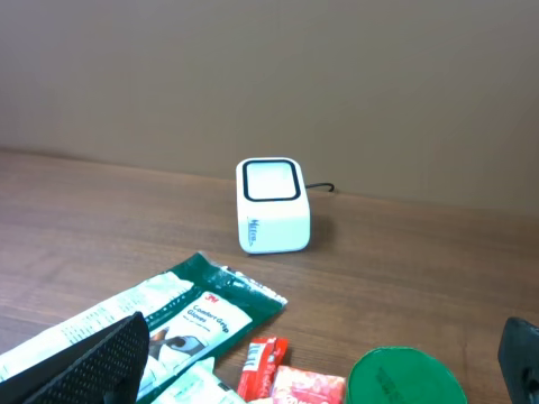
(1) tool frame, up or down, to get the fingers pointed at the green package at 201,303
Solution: Down
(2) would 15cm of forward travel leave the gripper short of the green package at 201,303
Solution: Yep
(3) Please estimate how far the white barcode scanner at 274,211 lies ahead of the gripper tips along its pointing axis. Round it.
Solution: Approx. 33cm
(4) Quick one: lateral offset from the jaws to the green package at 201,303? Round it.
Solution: 12cm to the left
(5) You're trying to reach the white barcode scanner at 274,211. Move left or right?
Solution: Left
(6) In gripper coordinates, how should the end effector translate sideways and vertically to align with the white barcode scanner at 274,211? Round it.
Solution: 6cm to the left, 12cm down
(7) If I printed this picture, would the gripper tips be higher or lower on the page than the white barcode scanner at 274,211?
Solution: Lower
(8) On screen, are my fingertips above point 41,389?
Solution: Yep
